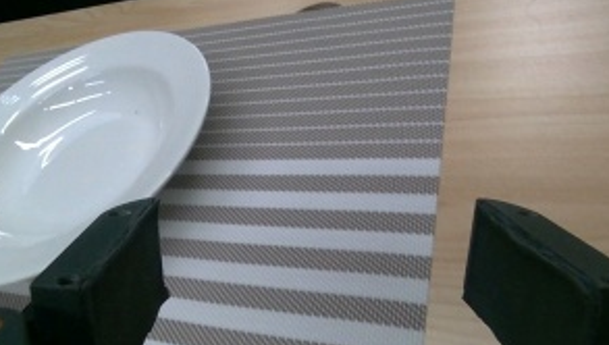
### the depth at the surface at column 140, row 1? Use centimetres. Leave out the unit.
46.8

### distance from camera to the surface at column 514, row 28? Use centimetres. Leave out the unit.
27.9

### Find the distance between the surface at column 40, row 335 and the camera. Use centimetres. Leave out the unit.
6.3

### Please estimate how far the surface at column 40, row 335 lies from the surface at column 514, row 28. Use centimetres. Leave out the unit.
29.1

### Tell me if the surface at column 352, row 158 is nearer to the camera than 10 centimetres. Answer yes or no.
No.

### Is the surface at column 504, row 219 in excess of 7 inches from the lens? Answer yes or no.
No.

